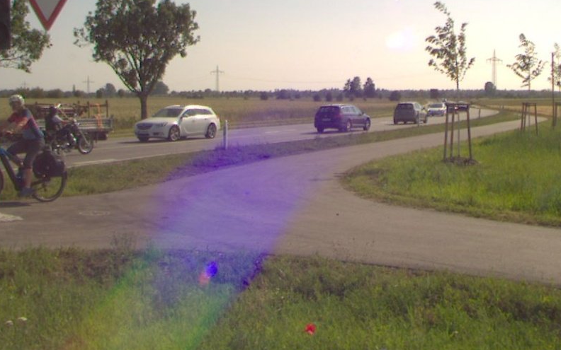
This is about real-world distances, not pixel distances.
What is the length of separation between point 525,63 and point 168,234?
27.3m

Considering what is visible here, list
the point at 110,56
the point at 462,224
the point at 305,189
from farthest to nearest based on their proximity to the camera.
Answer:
1. the point at 110,56
2. the point at 305,189
3. the point at 462,224

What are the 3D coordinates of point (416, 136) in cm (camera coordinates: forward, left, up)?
(3493, -692, 186)

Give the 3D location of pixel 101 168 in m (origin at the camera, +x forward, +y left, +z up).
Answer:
(16.57, 4.20, 0.16)

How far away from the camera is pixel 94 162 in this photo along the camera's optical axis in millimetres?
18738

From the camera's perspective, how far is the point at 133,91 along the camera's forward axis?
5140 cm

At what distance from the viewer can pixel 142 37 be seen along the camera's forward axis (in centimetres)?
4740

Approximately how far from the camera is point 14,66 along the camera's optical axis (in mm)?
41224

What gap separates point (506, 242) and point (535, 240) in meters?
0.54

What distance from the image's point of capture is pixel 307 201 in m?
13.0

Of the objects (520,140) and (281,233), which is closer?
(281,233)

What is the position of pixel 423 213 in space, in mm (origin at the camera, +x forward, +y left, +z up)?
(11801, -2424, -611)

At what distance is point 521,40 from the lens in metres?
32.6

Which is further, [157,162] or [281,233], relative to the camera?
[157,162]

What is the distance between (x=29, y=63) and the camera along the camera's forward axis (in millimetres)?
42474

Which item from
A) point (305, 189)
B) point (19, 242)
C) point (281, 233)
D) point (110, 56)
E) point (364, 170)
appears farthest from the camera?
point (110, 56)

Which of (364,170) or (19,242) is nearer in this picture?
(19,242)

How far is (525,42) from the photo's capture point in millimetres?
32498

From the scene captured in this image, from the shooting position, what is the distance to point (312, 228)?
10.1 metres

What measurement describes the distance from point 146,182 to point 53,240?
6.71m

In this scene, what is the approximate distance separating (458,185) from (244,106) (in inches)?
2300

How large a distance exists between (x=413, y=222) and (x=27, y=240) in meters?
5.73

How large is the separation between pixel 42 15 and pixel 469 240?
22.3ft
